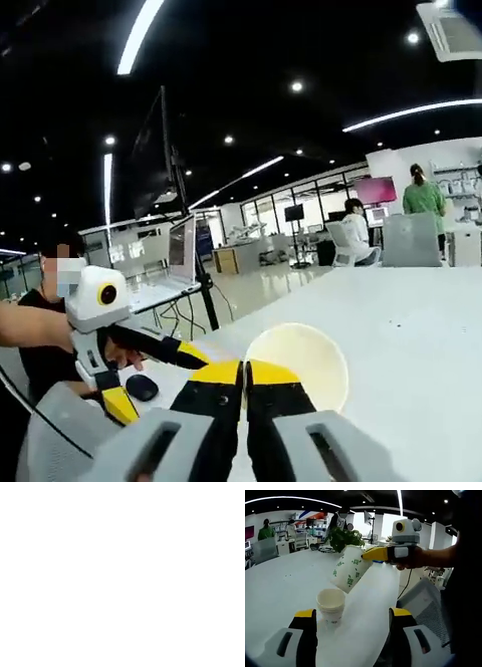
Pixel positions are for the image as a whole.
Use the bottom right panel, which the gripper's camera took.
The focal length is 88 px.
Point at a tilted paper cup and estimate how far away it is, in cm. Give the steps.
Position in the image: (349, 573)
Edge pixels: (335, 585), (363, 550)
Apparent span = √((363 - 335)² + (585 - 550)²) = 45 px
True span ≈ 8.5 cm
Depth = focal length × true span / apparent span = 88 × 8.5 / 45 = 16.6 cm
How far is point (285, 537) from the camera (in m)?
3.565
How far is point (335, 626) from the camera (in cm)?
22.8
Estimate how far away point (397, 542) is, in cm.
21.1
